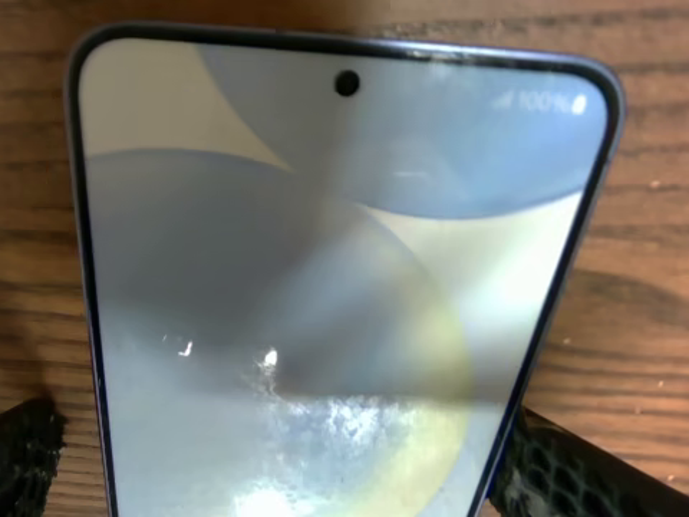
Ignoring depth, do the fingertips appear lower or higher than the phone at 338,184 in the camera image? The fingertips are lower in the camera image.
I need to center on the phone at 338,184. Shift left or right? Horizontally, the phone at 338,184 is offset from the gripper to the right.
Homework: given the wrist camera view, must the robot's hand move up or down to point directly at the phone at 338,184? In the camera picture, the jaws need to travel toward the phone at 338,184 by going up.
